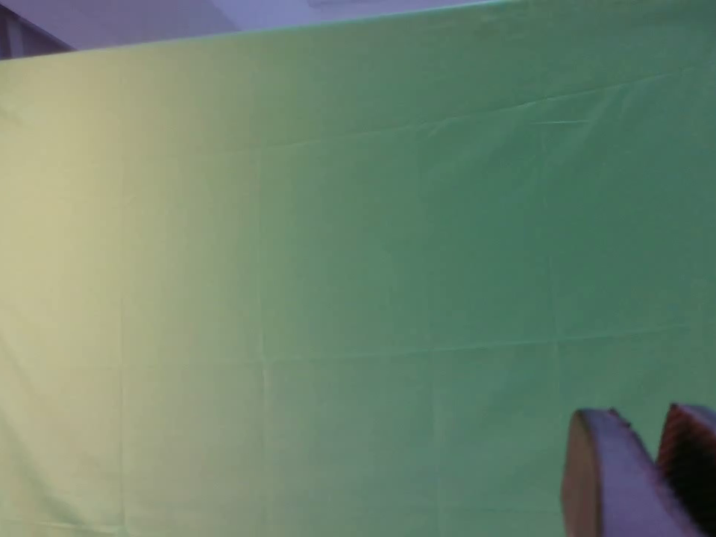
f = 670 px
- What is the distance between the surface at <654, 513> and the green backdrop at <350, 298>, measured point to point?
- roughly 589mm
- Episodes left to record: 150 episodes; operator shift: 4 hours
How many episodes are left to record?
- There are 150 episodes left to record.
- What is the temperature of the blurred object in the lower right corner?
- The temperature of that object cannot be determined from the photo.
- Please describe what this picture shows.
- The picture shows a large green sheet with visible crease lines filling most of the view, with a yellowish glow on its left side.
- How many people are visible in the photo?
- There are zero people visible in the photo.
